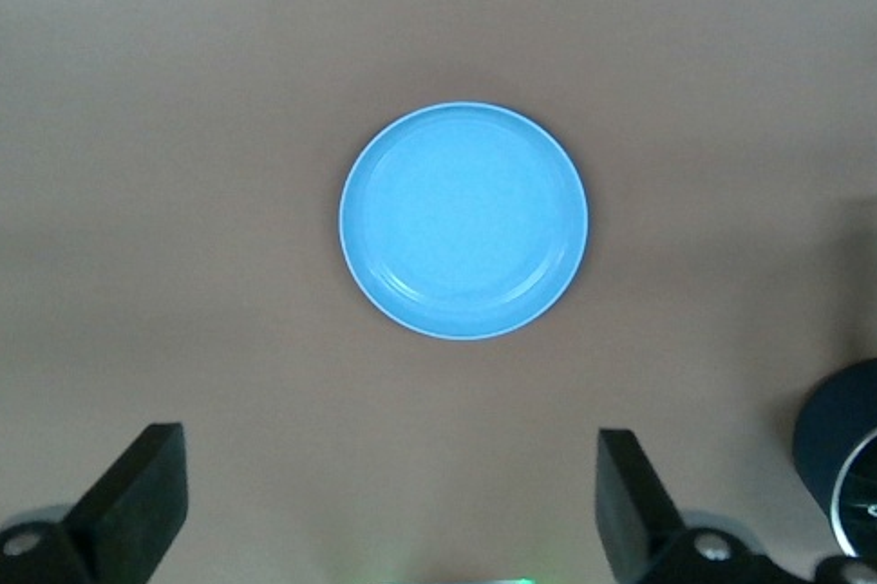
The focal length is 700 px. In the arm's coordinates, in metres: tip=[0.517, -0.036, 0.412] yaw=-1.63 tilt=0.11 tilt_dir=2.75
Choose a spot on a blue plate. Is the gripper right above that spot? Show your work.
Blue plate: pixel (465, 207)
Going straight down, the gripper lands at: (443, 153)
Gap right in the image ≈ 0.018 m
Gap up in the image ≈ -0.044 m
Image right, in the arm's axes = (cos(yaw), sin(yaw)) = (cos(-1.63), sin(-1.63)) = (-0.059, -0.998)
Image up, in the arm's axes = (-sin(yaw), cos(yaw)) = (0.998, -0.059)
Move = gap right · image right + gap up · image up = 0.018 · (-0.059, -0.998) + (-0.044) · (0.998, -0.059) = (-0.045, -0.015) m
New position = tip + move = (0.517, -0.036) + (-0.045, -0.015) = (0.472, -0.051) m
Distance to move = √((-0.045)² + (-0.015)²) = 0.047 m
Lined up (within 0.02 m)? 0.047 ≥ 0.02, so no
